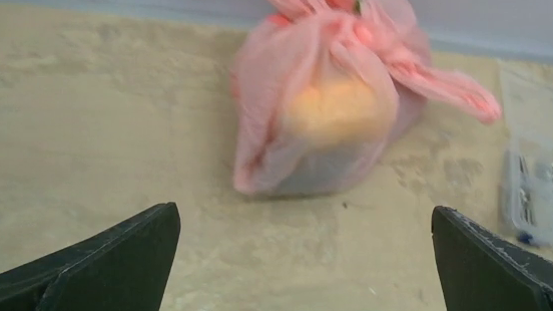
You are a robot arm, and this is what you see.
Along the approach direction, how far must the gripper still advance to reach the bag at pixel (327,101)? 7.7 inches.
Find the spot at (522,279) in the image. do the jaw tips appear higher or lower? Higher.
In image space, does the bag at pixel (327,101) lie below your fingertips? No.
